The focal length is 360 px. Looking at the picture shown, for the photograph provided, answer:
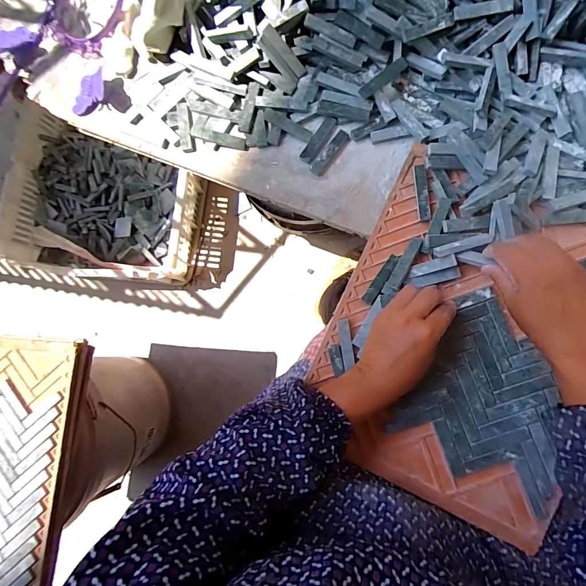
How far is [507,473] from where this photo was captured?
37.0 cm

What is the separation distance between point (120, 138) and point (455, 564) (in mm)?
575

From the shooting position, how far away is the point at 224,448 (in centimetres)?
33.5

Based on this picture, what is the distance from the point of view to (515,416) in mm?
366

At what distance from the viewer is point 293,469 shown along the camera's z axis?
33.2 cm

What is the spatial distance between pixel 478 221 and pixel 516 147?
3.92 inches

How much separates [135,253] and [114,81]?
0.421 meters

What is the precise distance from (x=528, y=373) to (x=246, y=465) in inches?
11.89

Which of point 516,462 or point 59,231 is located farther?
point 59,231

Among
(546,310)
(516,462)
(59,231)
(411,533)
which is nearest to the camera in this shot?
(546,310)

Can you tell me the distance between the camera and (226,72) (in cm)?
41.5

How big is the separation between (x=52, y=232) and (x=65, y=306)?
15.7cm

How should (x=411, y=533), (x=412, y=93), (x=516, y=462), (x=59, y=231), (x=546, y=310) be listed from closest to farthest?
(x=546, y=310) < (x=411, y=533) < (x=516, y=462) < (x=412, y=93) < (x=59, y=231)

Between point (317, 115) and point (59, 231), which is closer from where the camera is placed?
point (317, 115)

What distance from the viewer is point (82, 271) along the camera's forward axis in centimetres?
67.8

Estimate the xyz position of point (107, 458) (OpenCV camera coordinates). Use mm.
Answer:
(-281, 252, 579)

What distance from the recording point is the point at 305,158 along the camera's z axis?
420 mm

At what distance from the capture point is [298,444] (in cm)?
32.5

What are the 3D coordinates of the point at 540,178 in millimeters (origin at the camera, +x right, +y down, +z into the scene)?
(272, -125, 367)

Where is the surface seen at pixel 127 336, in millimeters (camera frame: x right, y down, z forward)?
(-359, 94, 821)

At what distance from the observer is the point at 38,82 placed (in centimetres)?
44.2

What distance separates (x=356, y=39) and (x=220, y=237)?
0.556 metres

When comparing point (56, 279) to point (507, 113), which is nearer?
point (507, 113)
